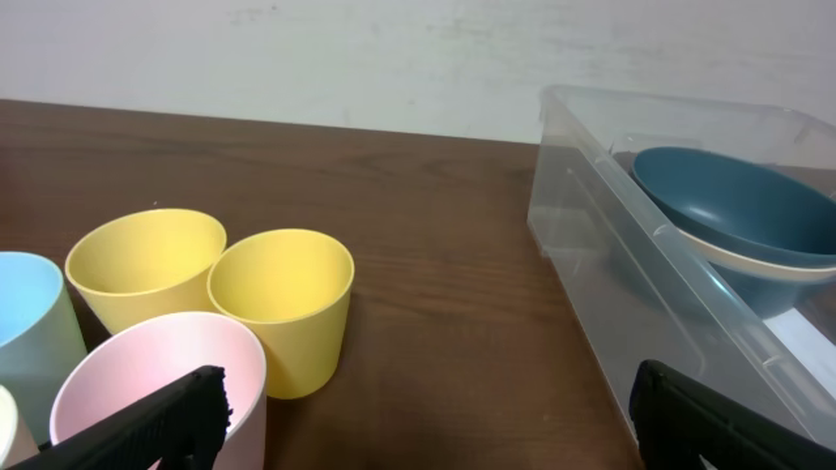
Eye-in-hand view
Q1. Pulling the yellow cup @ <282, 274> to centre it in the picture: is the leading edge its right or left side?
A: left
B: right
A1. B

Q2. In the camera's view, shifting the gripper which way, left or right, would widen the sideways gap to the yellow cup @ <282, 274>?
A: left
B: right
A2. B

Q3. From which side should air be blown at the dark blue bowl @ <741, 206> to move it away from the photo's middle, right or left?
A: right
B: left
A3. B

